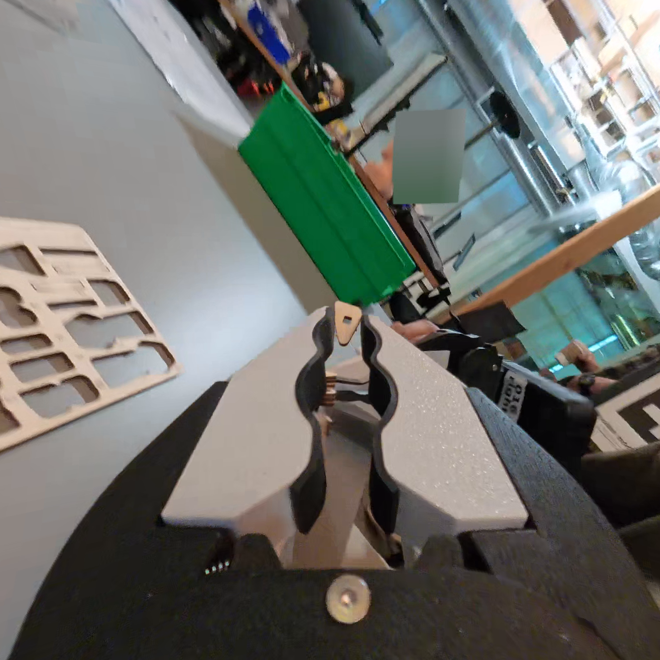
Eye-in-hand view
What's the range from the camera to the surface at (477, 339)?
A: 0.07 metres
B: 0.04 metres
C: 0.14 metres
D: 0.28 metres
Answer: D
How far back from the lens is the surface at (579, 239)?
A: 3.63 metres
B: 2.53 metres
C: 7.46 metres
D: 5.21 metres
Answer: B
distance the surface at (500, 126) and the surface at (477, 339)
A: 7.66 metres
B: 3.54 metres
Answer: B
